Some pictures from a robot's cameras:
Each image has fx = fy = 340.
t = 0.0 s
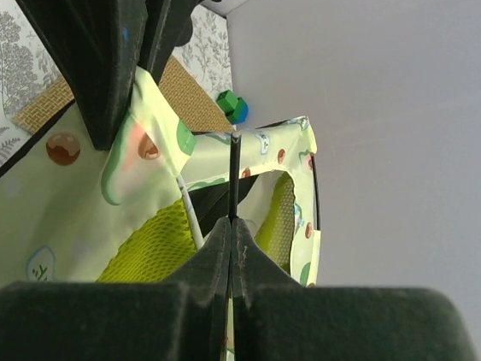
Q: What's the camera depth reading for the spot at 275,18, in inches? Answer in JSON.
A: {"estimate_in": 31.1}
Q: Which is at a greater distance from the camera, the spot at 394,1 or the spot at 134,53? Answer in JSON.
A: {"estimate": "spot at 394,1"}
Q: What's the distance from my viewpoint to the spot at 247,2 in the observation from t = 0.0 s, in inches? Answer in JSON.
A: {"estimate_in": 33.1}
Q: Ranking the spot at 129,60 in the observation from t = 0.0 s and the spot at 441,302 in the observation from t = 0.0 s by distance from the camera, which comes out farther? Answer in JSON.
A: {"estimate": "spot at 129,60 in the observation from t = 0.0 s"}
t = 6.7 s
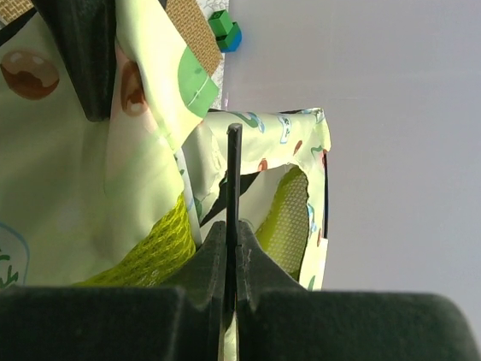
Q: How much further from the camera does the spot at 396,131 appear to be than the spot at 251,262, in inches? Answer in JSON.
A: {"estimate_in": 19.4}
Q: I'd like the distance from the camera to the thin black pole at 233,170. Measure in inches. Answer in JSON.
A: {"estimate_in": 4.2}
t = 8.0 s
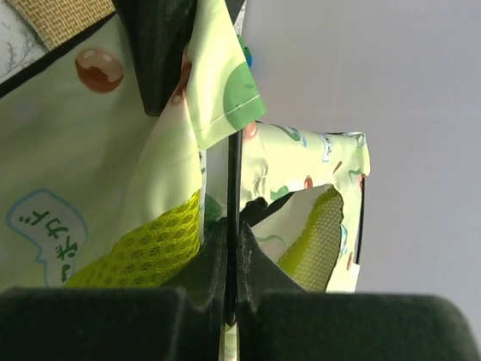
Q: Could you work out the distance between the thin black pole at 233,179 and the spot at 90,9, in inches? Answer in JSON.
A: {"estimate_in": 17.8}
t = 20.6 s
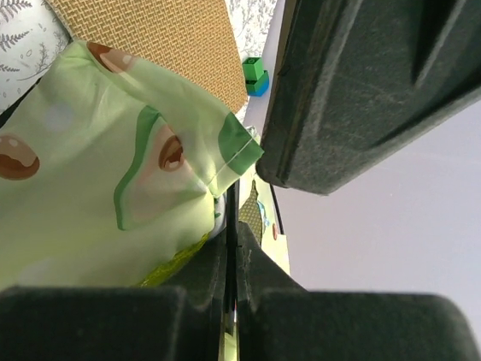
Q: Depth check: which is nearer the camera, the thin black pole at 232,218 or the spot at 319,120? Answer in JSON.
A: {"estimate": "spot at 319,120"}
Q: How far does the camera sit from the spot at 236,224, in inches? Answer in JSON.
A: {"estimate_in": 5.1}
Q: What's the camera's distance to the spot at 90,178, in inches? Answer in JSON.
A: {"estimate_in": 4.5}
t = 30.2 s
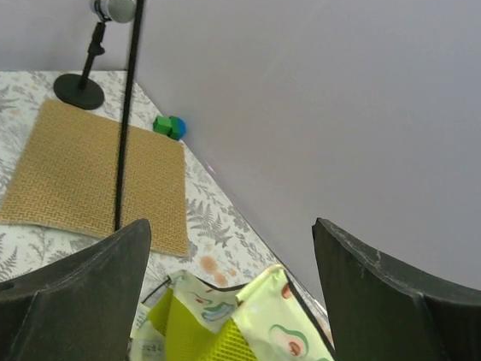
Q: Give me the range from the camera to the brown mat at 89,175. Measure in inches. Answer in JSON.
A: {"estimate_in": 25.8}
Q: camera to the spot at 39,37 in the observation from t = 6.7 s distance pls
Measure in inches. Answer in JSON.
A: {"estimate_in": 3.7}
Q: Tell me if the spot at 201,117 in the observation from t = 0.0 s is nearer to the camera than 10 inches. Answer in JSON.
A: {"estimate": false}
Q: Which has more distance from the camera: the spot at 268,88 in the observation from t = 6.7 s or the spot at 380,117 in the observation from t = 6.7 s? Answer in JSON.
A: {"estimate": "spot at 268,88 in the observation from t = 6.7 s"}
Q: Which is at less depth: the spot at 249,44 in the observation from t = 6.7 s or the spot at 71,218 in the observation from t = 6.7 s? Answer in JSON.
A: {"estimate": "spot at 71,218 in the observation from t = 6.7 s"}
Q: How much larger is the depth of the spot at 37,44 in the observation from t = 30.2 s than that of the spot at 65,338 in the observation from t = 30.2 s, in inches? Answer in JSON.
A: {"estimate_in": 27.6}
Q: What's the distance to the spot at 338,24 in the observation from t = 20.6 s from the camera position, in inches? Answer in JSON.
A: {"estimate_in": 2.7}
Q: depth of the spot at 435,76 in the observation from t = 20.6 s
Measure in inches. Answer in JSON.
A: {"estimate_in": 3.0}
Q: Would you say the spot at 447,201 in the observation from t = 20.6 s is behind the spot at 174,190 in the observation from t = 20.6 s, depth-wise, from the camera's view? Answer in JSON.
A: {"estimate": true}
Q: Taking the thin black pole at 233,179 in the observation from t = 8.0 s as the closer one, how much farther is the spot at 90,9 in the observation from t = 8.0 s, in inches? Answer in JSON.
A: {"estimate_in": 13.2}
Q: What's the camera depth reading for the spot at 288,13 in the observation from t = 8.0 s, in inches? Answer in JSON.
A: {"estimate_in": 28.9}
